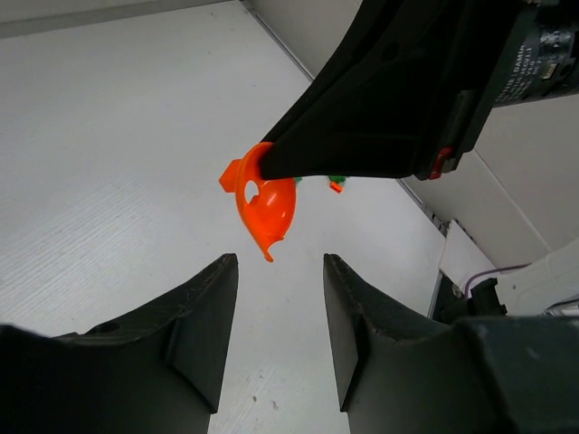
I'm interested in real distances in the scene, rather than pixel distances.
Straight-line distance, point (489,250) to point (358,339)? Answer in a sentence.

It's about 94 cm.

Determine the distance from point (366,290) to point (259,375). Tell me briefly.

About 35 cm.

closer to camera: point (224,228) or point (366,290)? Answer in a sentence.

Point (366,290) is closer to the camera.

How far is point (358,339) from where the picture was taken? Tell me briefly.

About 7 cm.

